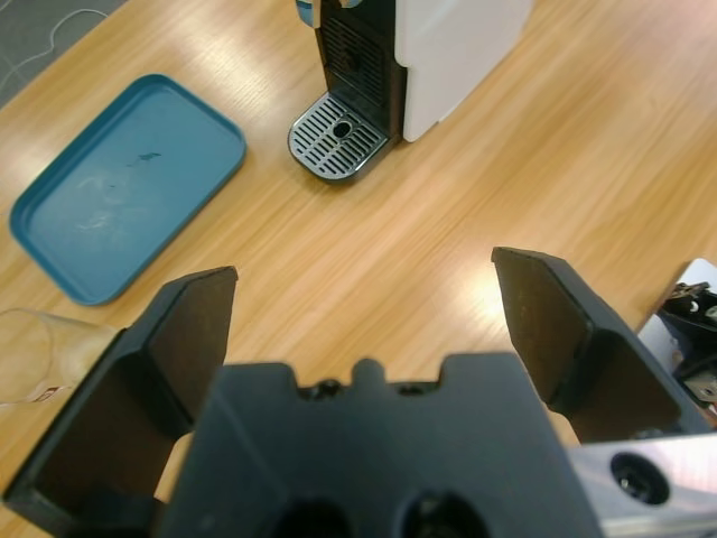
the camera and the surface at <179, 45> more than 20 centimetres apart? (Y/N) Y.
How much extra distance from the camera does the surface at <654, 163> have compared with the surface at <159, 383>? In centimeters, please. Number only. 25
what is distance of the surface at <700, 290> to the camera
In centimeters, please. Number only. 27
Depth of the surface at <127, 442> from the viewer? In centimeters, please. Number only. 7
What's the camera's distance to the surface at <617, 271>? In centimeters, please. Number only. 31
I want to know how far the surface at <383, 360> is from the camera. In centimeters, please. Number only. 30
